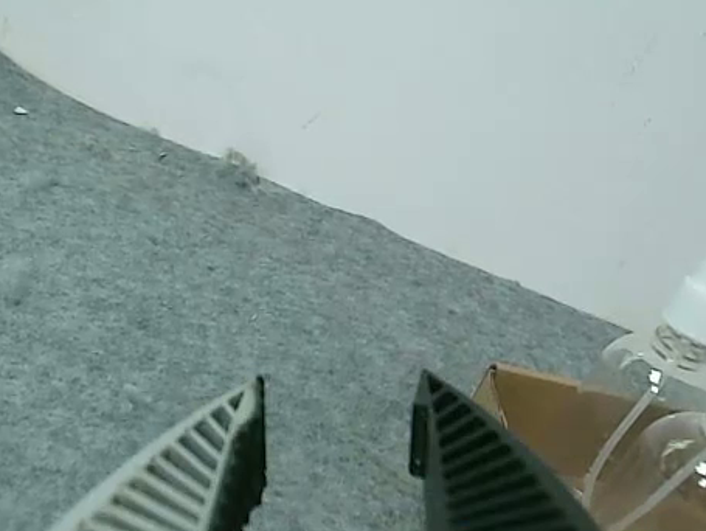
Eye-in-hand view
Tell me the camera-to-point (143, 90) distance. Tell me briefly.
About 19.6 inches.
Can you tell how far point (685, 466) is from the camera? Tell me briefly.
That's 8.4 inches.
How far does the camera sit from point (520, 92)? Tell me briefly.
Its depth is about 16.9 inches.
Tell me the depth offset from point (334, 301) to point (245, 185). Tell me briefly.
About 3.4 inches.
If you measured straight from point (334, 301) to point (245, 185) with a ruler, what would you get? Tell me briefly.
It's about 5.1 inches.
